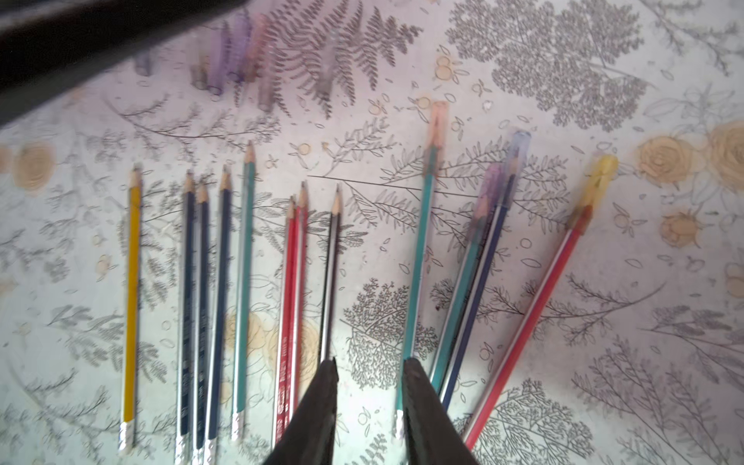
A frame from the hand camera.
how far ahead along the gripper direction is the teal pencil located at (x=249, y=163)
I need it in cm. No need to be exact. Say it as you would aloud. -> Twelve centimetres.
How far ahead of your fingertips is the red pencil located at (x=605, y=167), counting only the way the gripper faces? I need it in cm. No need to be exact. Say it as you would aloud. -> Nine centimetres.
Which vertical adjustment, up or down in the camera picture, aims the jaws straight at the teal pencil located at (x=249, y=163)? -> Up.
